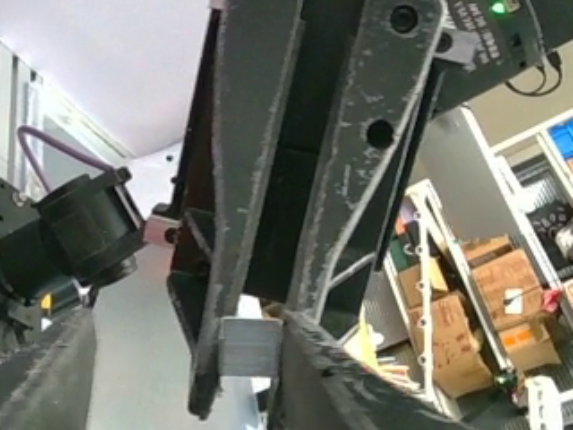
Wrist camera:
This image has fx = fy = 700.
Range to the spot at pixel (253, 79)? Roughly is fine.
The depth of the spot at pixel (253, 79) is 190 millimeters.

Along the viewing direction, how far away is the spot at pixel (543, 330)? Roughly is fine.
The depth at the spot at pixel (543, 330) is 3490 millimeters.

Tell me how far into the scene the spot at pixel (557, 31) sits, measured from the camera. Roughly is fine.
From the lens, the spot at pixel (557, 31) is about 960 millimeters away.

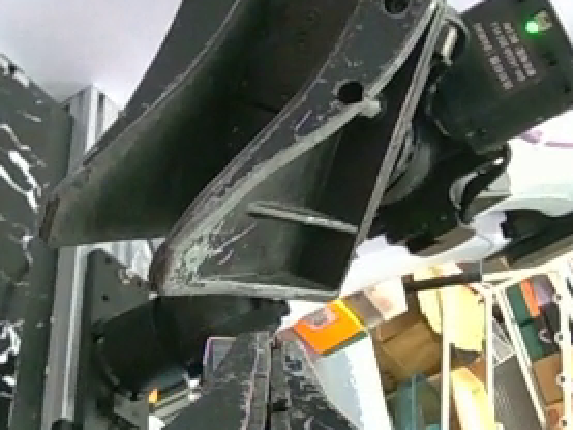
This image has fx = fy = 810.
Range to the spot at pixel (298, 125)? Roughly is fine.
The depth of the spot at pixel (298, 125) is 221 millimeters.

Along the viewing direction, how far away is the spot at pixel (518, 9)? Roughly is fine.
The depth at the spot at pixel (518, 9) is 314 millimeters.

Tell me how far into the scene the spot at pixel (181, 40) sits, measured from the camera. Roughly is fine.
From the lens, the spot at pixel (181, 40) is about 253 millimeters away.

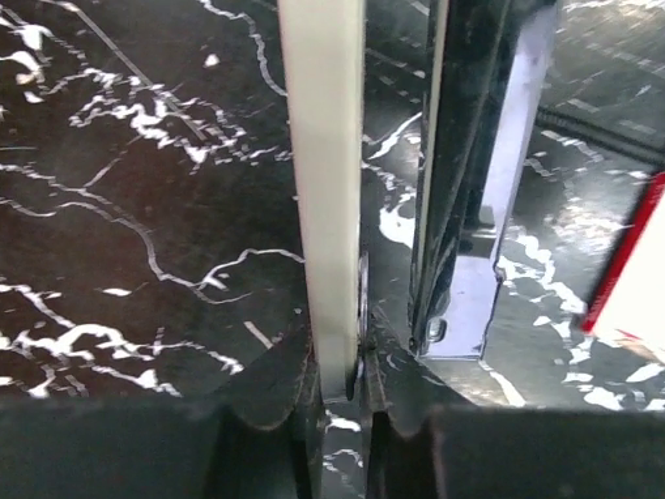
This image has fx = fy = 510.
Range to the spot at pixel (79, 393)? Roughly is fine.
The depth of the spot at pixel (79, 393) is 222 millimeters.

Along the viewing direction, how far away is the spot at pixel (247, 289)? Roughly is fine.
The depth at the spot at pixel (247, 289) is 211 millimeters.

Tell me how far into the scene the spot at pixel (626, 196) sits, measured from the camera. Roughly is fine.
From the lens, the spot at pixel (626, 196) is about 195 millimeters away.

